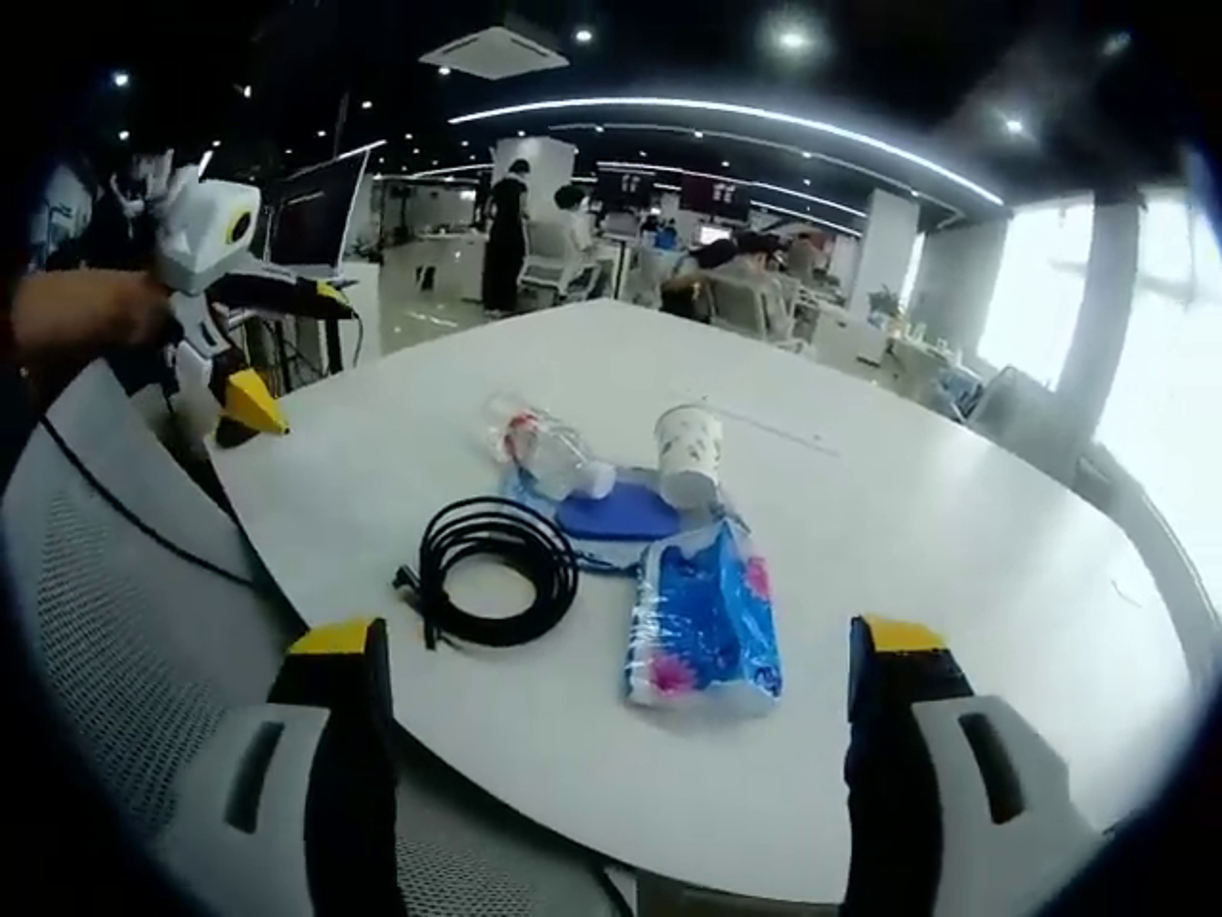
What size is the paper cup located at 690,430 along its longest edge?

about 10.0 centimetres

